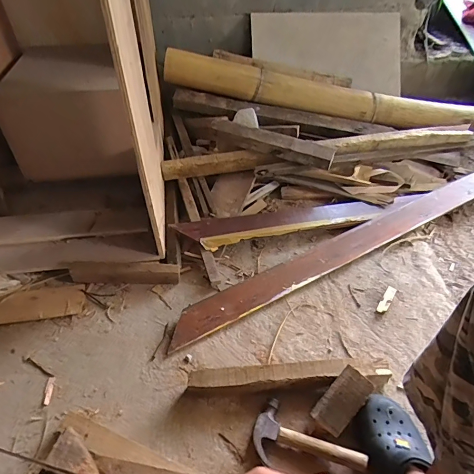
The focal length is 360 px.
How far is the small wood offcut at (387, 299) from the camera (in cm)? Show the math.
Edges: (393, 287), (379, 313)
True size ≈ 7.8 cm
Apparent size = √((393 - 379)² + (313 - 287)²) = 30 px
Distance from the camera = focal length · true size / apparent size = 360 · 7.8 / 30 = 93.6 cm
